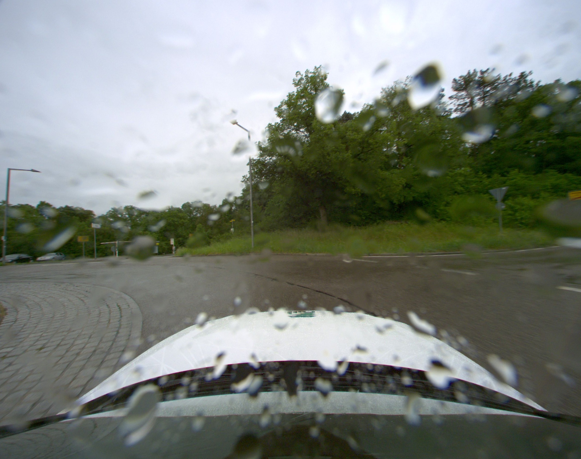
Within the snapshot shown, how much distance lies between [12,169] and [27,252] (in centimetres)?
3016

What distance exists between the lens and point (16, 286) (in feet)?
23.9

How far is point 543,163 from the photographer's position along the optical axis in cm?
2472

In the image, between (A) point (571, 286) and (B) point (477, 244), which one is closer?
(A) point (571, 286)

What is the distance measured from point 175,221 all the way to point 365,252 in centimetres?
7227

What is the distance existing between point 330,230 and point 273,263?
7.18 meters

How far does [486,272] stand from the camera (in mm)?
5814

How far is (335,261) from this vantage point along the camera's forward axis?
893 centimetres

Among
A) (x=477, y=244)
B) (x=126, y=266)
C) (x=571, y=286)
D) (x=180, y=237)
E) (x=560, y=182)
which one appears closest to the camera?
(x=571, y=286)

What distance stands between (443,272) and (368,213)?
1699cm

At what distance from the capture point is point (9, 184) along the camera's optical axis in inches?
735

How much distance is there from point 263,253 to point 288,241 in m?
2.02

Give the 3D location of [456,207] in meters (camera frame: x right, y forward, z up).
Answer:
(12.69, 17.02, 1.57)

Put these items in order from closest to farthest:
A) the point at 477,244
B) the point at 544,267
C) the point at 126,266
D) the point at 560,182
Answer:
1. the point at 544,267
2. the point at 477,244
3. the point at 126,266
4. the point at 560,182

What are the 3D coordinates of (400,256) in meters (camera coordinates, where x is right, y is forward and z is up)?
(4.48, 9.21, -1.19)

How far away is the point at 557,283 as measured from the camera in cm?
460

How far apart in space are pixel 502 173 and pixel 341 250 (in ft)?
84.1

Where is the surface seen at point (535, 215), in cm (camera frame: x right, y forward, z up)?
(1767, 1597, 90)

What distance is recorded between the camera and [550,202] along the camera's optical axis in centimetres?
1737

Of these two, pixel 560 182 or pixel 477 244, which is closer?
pixel 477 244

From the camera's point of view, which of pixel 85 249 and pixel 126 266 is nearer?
pixel 126 266

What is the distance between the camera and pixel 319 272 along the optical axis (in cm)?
697

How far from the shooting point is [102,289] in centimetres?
651
